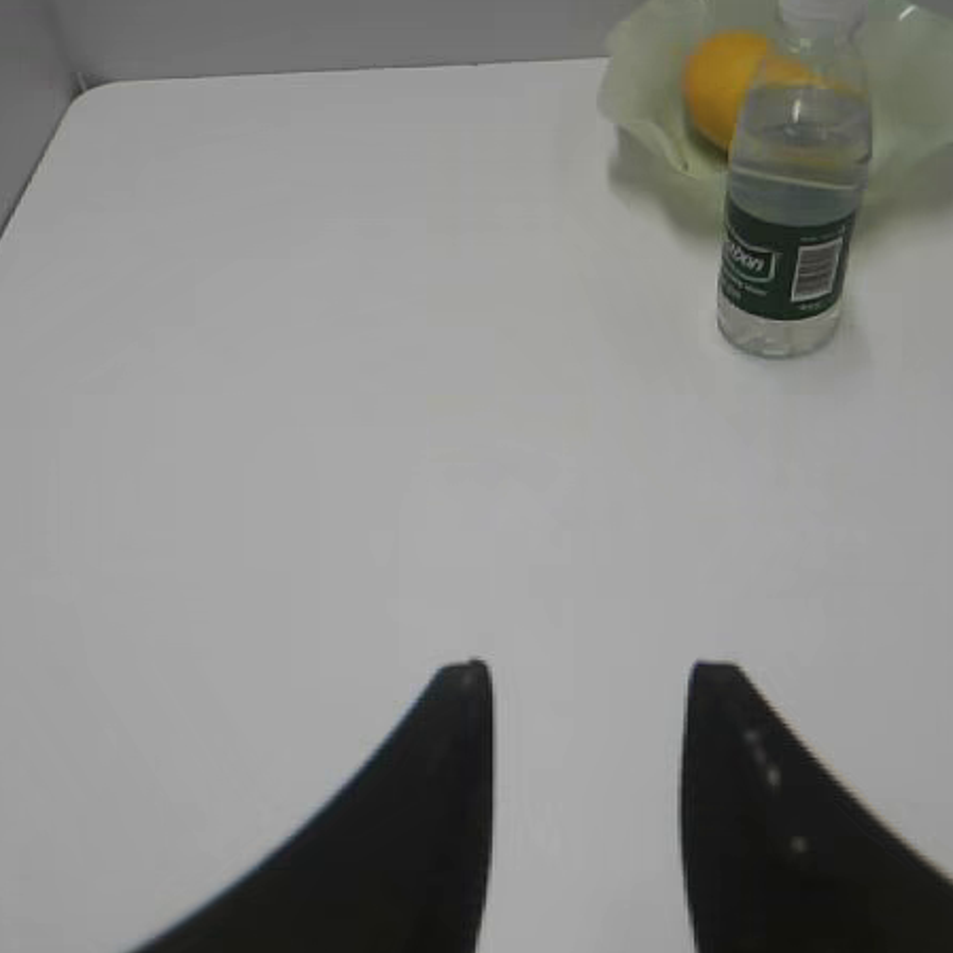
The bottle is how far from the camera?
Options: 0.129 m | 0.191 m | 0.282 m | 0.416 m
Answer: 0.416 m
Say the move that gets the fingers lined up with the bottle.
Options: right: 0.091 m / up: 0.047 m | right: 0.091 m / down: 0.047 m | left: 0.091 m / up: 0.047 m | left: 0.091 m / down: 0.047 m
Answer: right: 0.091 m / up: 0.047 m
